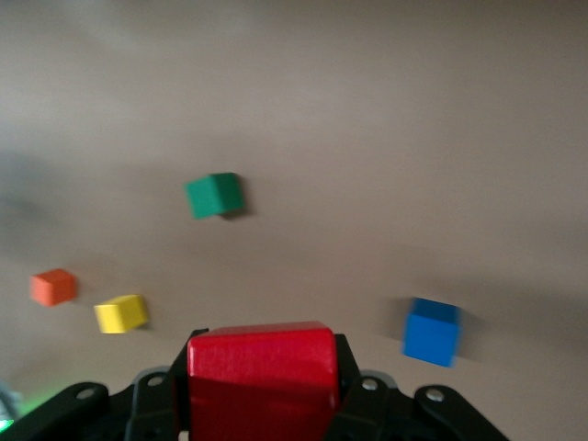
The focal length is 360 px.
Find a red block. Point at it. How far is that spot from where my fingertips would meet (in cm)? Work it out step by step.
Where the fingertips would meet: pixel (272, 351), depth ≈ 16.4 cm
Red block: pixel (264, 381), depth ≈ 11.8 cm
Forward = object depth − fingertip depth = 11.8 − 16.4 = -4.6 cm
Right of the fingertips ≈ 0.0 cm
Down from the fingertips ≈ -0.6 cm
Total distance = √(forward² + right² + down²) = √((-4.6)² + 0.0² + (-0.6)²) = 4.6 cm
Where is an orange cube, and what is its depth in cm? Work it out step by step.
Location: (53, 287)
Opposite edges: (48, 271), (58, 303)
Span in the image = √((58 − 48)² + (303 − 271)²) = 34 px
Physical span ≈ 6.6 cm
Distance from the camera = focal length × physical span / span in the image = 360 × 6.6 / 34 = 69.9 cm
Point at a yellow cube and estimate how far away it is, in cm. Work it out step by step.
Location: (123, 312)
Opposite edges: (116, 298), (126, 330)
Span in the image = √((126 − 116)² + (330 − 298)²) = 34 px
Physical span ≈ 5.6 cm
Distance from the camera = focal length × physical span / span in the image = 360 × 5.6 / 34 = 59.3 cm
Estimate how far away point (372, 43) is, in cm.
37.8
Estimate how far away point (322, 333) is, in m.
0.123
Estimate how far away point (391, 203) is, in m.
0.400
